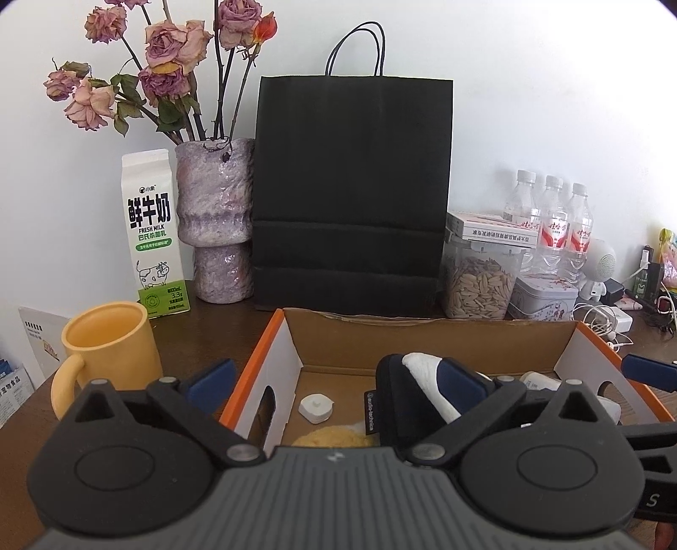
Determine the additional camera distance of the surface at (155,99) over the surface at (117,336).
That's about 0.090 metres.

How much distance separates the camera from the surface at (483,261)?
Estimated at 0.405 metres.

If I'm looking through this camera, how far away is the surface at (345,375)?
It's roughly 0.312 metres from the lens.

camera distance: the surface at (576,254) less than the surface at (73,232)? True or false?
True.

